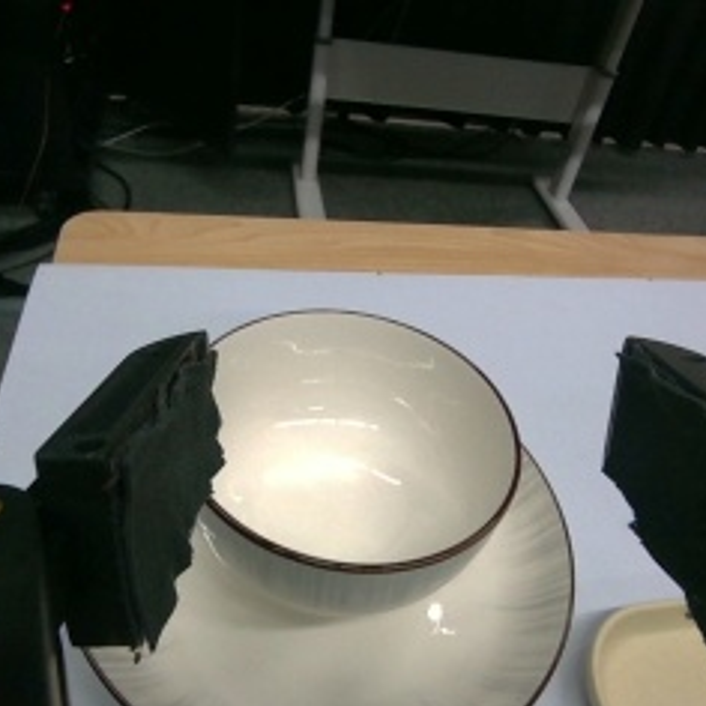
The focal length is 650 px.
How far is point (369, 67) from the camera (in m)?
1.565
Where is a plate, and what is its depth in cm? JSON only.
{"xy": [659, 680], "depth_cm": 23.2}
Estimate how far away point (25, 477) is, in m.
0.260
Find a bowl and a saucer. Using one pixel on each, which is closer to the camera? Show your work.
Bowl: at (363, 486), depth ≈ 27.3 cm
Saucer: at (456, 653), depth ≈ 22.5 cm
Comparison: 22.5 < 27.3
Answer: saucer
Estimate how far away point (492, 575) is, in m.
0.248
